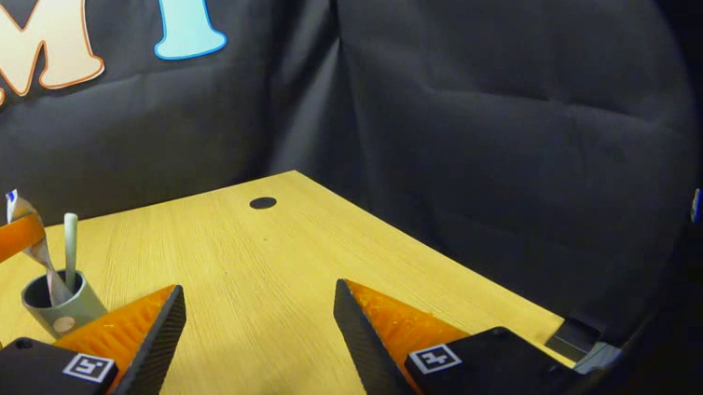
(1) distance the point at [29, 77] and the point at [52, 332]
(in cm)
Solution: Just about 60.6 cm.
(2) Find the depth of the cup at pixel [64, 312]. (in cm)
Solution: That's 14.3 cm.
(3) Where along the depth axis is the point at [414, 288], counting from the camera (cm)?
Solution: Around 33.1 cm.
